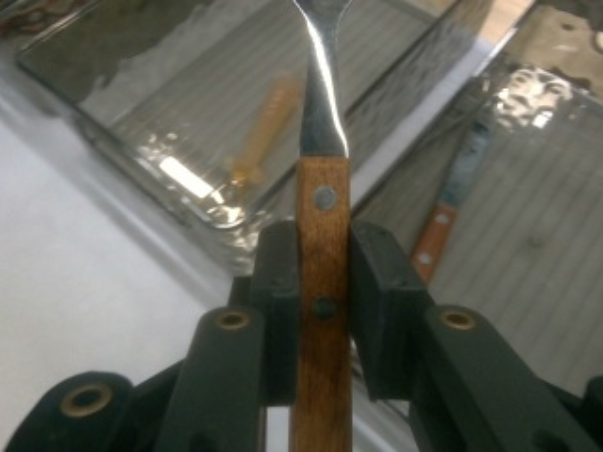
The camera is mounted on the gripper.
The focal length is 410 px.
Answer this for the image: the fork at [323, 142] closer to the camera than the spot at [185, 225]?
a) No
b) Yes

b)

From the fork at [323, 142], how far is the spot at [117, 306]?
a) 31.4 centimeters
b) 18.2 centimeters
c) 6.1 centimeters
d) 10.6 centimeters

b)

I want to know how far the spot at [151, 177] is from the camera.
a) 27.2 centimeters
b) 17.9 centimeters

b)

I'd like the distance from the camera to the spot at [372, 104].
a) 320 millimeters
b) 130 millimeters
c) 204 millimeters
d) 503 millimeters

c)

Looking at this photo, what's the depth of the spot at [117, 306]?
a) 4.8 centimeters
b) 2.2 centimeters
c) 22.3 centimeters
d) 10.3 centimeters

c)

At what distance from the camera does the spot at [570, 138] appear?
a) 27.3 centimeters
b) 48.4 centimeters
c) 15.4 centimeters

a)

